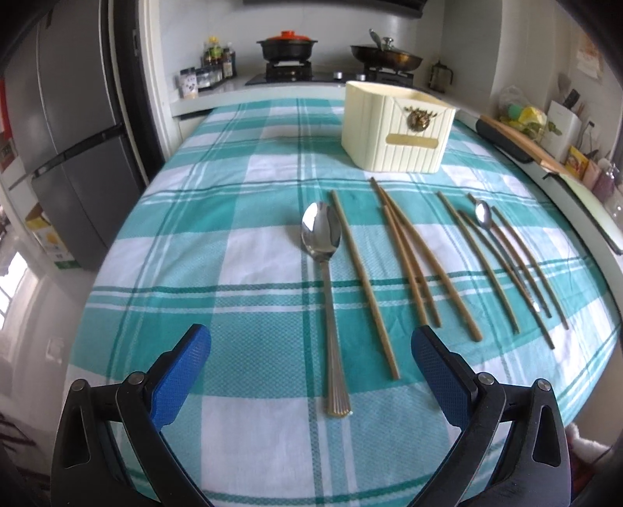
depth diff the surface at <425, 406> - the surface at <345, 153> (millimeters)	-251
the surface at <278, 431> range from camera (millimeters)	130
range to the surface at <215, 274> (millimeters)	218
